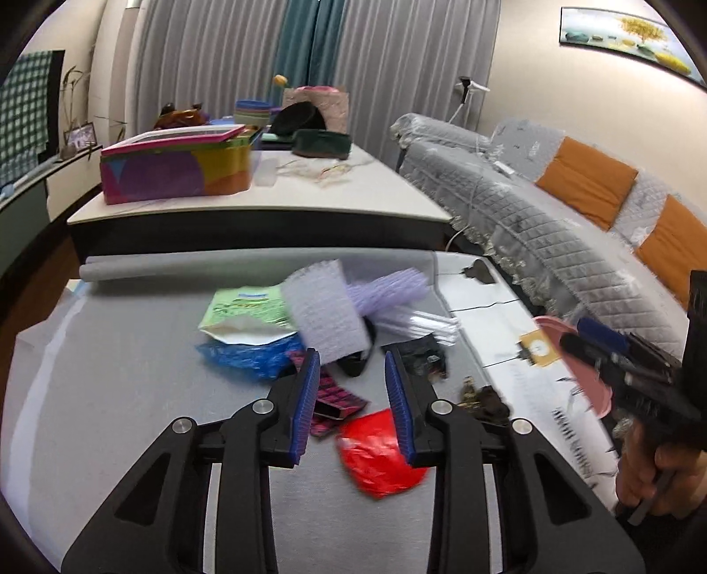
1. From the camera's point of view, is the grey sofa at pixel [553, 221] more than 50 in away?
no
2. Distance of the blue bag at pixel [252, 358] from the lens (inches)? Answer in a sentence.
In this image, the depth of the blue bag at pixel [252, 358] is roughly 8.4 in.
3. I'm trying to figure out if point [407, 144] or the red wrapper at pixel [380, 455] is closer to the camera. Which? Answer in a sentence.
Of point [407, 144] and the red wrapper at pixel [380, 455], nearest the camera position is the red wrapper at pixel [380, 455].
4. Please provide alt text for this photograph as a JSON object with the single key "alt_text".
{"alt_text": "Gripper jaws above a grey surface strewn with wrappers and packets in a living room"}
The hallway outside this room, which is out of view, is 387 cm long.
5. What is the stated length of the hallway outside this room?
387 cm
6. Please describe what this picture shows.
The picture shows a gripper with dark jaws held over a grey-covered surface scattered with assorted wrappers and packets, in a living room with a sofa, curtains and a white-topped table.
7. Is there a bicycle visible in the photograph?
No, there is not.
